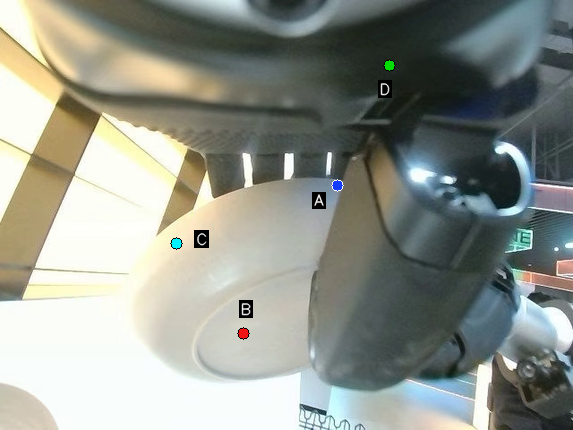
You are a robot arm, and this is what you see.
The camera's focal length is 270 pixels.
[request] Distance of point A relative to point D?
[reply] That's roughly 0.054 m.
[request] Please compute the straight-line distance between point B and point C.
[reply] About 0.048 m, straight-line.
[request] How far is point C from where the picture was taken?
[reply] It's about 0.097 m away.
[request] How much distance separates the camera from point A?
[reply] 0.100 m.
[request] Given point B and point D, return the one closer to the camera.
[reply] It looks like point D is nearer.
